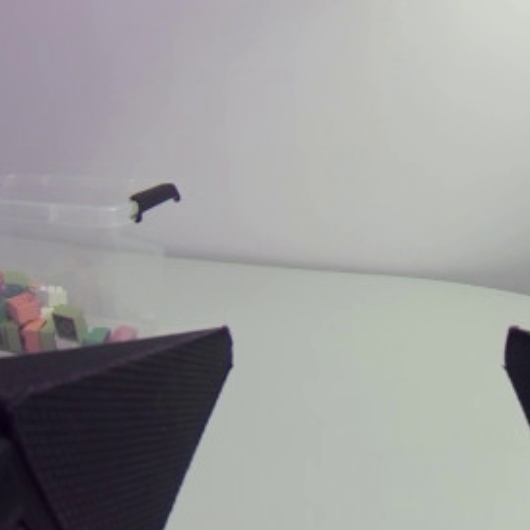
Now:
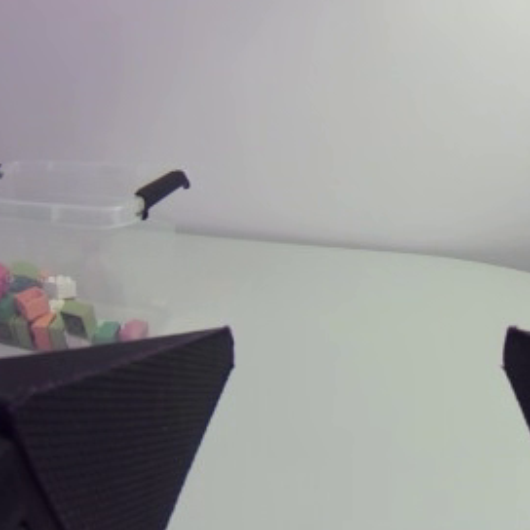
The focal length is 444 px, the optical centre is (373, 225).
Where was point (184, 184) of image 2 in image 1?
[174, 196]
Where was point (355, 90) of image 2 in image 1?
[338, 116]
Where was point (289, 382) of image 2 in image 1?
[276, 388]
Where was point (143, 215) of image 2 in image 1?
[137, 218]
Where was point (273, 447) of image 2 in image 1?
[262, 445]
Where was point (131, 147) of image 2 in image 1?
[120, 170]
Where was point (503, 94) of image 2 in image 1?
[480, 118]
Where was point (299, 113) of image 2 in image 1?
[283, 139]
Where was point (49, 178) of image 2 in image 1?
[43, 191]
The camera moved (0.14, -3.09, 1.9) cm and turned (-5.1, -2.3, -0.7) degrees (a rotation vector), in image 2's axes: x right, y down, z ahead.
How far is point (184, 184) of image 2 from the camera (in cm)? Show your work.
Match in image 1: (174, 196)
Lens distortion: too large to triangulate
Estimated depth ≈ 43.6 cm
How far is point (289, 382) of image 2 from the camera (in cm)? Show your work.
Match in image 1: (276, 388)
Lens distortion: too large to triangulate
Estimated depth ≈ 41.2 cm
